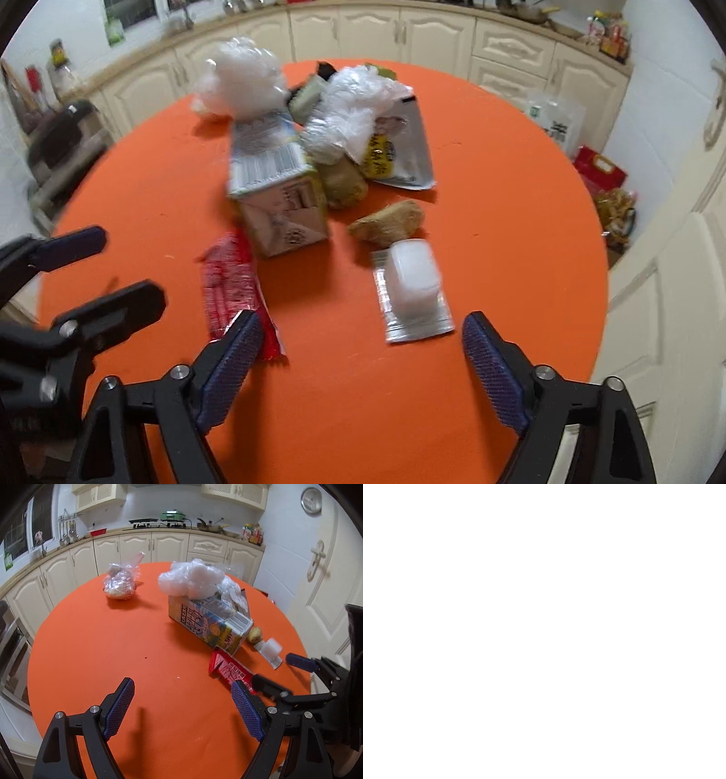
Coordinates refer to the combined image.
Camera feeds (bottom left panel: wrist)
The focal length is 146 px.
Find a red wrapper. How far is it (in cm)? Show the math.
Position in the image: (229, 668)
Edges: (227, 683), (239, 663)
Apparent size = √((239 - 227)² + (683 - 663)²) = 23 px
Actual size ≈ 2.7 cm
Distance from the camera = focal length · actual size / apparent size = 146 · 2.7 / 23 = 17.1 cm
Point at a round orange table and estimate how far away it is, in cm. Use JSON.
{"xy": [91, 643], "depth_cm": 19.9}
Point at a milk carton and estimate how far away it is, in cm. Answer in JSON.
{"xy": [208, 624], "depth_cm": 18.6}
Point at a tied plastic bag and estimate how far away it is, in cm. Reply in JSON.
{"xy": [120, 584], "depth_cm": 24.9}
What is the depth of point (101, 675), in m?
0.165
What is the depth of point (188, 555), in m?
1.411
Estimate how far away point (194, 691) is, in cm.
16.4
